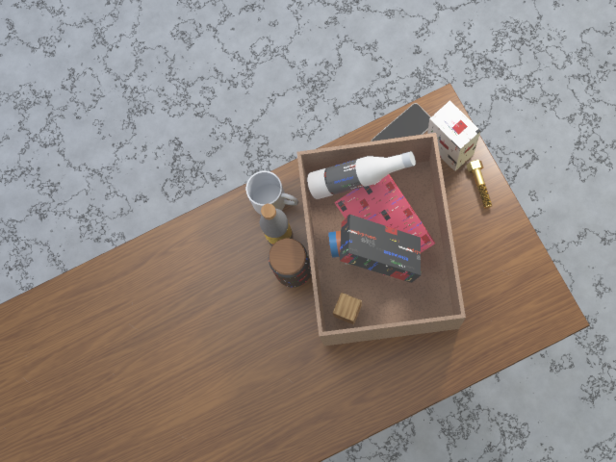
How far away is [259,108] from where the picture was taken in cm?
293.3

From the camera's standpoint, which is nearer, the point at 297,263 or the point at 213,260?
the point at 297,263

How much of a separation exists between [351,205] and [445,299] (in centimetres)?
30.0

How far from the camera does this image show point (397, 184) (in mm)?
2141

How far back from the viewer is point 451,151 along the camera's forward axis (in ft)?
6.720

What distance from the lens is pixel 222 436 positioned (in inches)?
80.30

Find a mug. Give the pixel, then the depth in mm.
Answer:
[268,192], 2160 mm

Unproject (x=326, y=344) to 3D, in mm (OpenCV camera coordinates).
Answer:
(41, 247, 2041)

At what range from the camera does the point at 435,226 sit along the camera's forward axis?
2.111 meters

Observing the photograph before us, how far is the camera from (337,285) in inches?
82.53

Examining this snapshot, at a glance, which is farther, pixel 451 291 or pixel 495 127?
pixel 495 127

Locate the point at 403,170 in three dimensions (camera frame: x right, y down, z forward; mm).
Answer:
(221, -139, 2148)

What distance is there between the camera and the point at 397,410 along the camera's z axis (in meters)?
2.024

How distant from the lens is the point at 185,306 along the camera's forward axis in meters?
2.115

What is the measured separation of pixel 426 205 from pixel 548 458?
0.943 m

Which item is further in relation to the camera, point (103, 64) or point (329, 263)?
point (103, 64)

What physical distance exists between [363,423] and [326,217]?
47.1cm

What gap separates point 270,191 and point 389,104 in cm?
87.0
